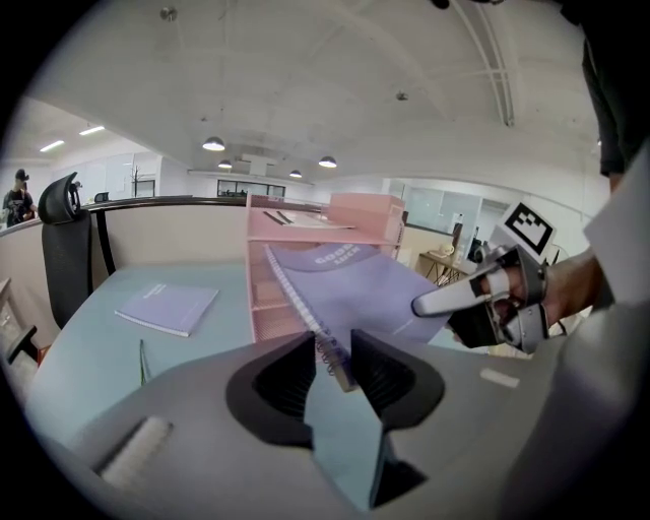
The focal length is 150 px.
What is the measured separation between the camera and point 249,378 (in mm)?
49

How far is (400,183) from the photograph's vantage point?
4716mm

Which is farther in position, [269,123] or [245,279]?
[269,123]

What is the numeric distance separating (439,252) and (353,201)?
1936mm

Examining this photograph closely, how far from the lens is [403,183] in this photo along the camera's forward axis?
4685 millimetres

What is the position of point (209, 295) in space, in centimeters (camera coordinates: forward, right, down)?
(37.4, -34.3, 10.8)

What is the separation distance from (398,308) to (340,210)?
1.081 ft

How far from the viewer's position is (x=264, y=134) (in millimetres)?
3795

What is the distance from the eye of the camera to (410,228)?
51.54 inches

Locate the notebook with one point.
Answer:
(366, 288)

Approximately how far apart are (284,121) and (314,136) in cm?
103.1

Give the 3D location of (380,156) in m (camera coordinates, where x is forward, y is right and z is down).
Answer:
(3.621, 1.457, -2.786)

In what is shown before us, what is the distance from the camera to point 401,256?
1101 millimetres

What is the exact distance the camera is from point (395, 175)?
138.38 inches

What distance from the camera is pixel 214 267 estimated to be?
1.747ft

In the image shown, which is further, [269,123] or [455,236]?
[269,123]

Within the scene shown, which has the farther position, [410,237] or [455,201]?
[455,201]

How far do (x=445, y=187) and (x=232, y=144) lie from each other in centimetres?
705.8
